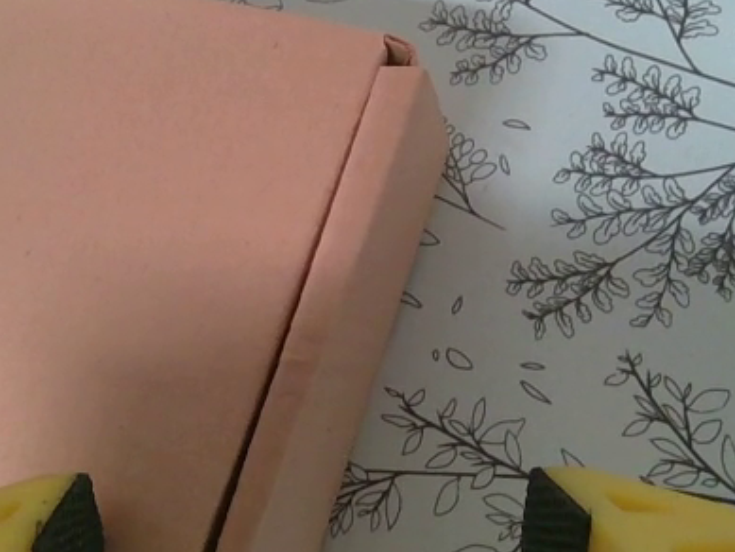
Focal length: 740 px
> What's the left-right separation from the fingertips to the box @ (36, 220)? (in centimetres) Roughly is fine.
4 centimetres left.
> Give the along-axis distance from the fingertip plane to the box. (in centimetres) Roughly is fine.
Approximately 3 centimetres.
